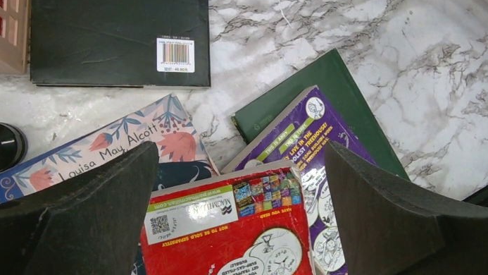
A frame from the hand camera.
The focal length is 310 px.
If a robot mixed up left and right and fetched what it thought was the left one of the black book near (120,10) and the red cartoon-cover book near (226,228) in this image, which would it bring, the red cartoon-cover book near (226,228) or the black book near (120,10)?
a: the red cartoon-cover book
b: the black book
=> a: the red cartoon-cover book
In image coordinates where y increases downward, which object has the smaller y value: the red cartoon-cover book near (226,228) or the purple cartoon-cover book near (313,126)?
a: the purple cartoon-cover book
b: the red cartoon-cover book
=> a: the purple cartoon-cover book
After a horizontal flip of the picture, would the purple cartoon-cover book near (313,126) sit further to the left or right than the black book near (120,10)?
a: right
b: left
=> b: left
If a tool must reach the purple cartoon-cover book near (313,126) from the side facing the red cartoon-cover book near (226,228), is that right or left, from the camera's view?
a: left
b: right
=> a: left
Scanning the photo bottom row first and moving up, which gets encountered later, the red cartoon-cover book near (226,228) or the purple cartoon-cover book near (313,126)?
a: the red cartoon-cover book
b: the purple cartoon-cover book
=> b: the purple cartoon-cover book
